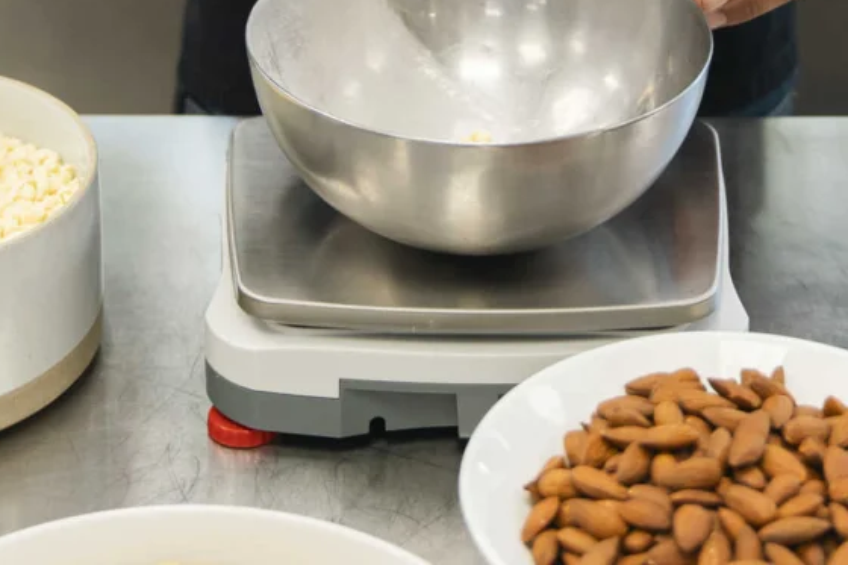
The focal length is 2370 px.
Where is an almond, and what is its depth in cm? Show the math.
Position in the image: (594, 518)
Endpoints: (562, 506), (626, 530)
Size in the image = sqrt((626 - 562)**2 + (530 - 506)**2) = 68 px
Physical size ~ 2.3 cm
Distance = focal length * physical size / size in the image = 2370 * 2.3 / 68 = 80.2 cm
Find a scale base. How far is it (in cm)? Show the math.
Position in the image: (356, 380)
Endpoints: (206, 385), (747, 326)
Size in the image = sqrt((747 - 206)**2 + (385 - 326)**2) = 544 px
Physical size ~ 20.8 cm
Distance = focal length * physical size / size in the image = 2370 * 20.8 / 544 = 90.6 cm
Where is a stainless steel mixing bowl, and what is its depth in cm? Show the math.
Position in the image: (479, 76)
Endpoints: (256, 81), (701, 90)
Size in the image = sqrt((701 - 256)**2 + (90 - 81)**2) = 445 px
Physical size ~ 19.1 cm
Distance = focal length * physical size / size in the image = 2370 * 19.1 / 445 = 101.7 cm
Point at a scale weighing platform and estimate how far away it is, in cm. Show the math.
Position in the image: (432, 309)
Endpoints: (209, 332), (727, 264)
Size in the image = sqrt((727 - 209)**2 + (332 - 264)**2) = 522 px
Physical size ~ 20.1 cm
Distance = focal length * physical size / size in the image = 2370 * 20.1 / 522 = 91.3 cm
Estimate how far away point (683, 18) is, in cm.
97.9
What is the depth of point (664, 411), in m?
0.84
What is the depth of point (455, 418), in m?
0.92
